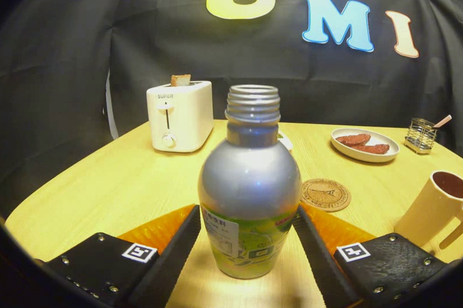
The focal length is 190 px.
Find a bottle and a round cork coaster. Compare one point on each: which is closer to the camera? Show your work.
Bottle: pixel (249, 187), depth ≈ 9.0 cm
Round cork coaster: pixel (326, 194), depth ≈ 27.6 cm
Depths: 9.0 < 27.6
Closer: bottle
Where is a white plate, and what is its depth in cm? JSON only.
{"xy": [380, 139], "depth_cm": 46.1}
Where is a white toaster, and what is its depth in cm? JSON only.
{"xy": [180, 104], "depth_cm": 36.2}
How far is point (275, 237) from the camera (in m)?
0.103
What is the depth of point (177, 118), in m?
0.373
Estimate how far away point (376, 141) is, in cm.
45.8
